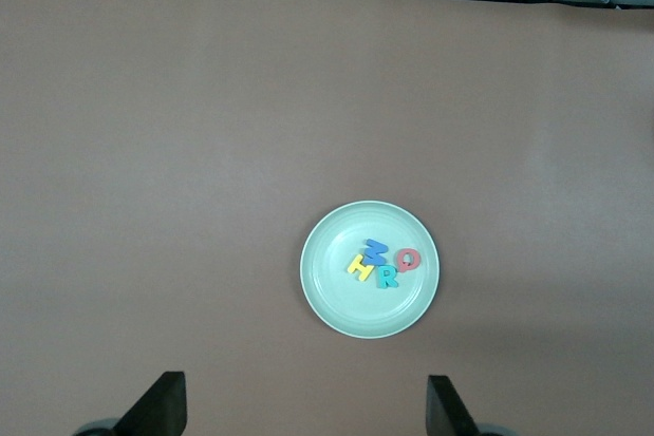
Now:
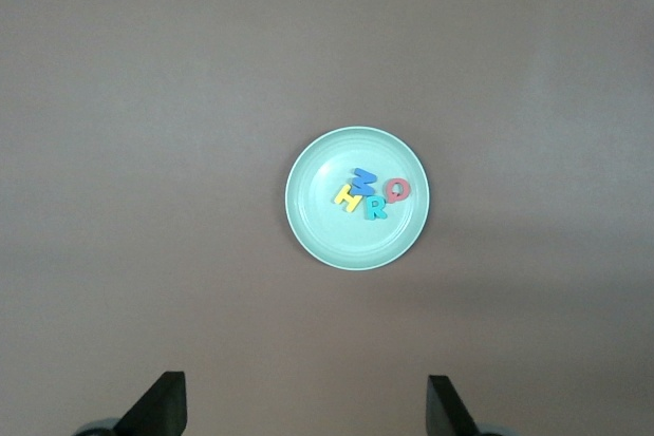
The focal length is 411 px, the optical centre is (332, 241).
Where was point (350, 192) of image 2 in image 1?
[362, 262]
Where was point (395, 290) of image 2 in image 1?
[408, 359]
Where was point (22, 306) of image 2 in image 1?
[43, 371]
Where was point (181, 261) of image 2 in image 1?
[198, 327]
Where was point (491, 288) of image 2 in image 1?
[505, 357]
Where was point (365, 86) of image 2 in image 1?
[375, 163]
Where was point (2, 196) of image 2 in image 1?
[36, 265]
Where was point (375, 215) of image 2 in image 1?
[387, 284]
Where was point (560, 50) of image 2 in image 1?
[557, 129]
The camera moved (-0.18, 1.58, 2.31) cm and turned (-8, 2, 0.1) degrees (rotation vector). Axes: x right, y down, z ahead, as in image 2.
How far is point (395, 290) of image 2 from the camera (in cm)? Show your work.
Match in image 1: (408, 359)
Lens distortion: small
Without the rotation = (408, 359) rotated by (8, -2, -0.1) degrees = (391, 298)
Parallax in y = 298 - 290 = 8 px, too small to triangulate
Estimated depth: about 61.7 cm
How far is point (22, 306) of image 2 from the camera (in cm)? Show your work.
Match in image 1: (43, 371)
Lens distortion: small
Without the rotation = (43, 371) rotated by (8, -2, -0.1) degrees = (32, 313)
Parallax in x = 32 - 22 = 10 px
Pixels from centre = 32 - 332 = -300 px
Depth = (focal length * move right - pixels from centre * move ahead) / parallax = (411 * (-0.18) - (-300) * 2.31) / 10 = (-73.98 - (-693)) / 10 = 619.02 / 10 = 61.9 cm
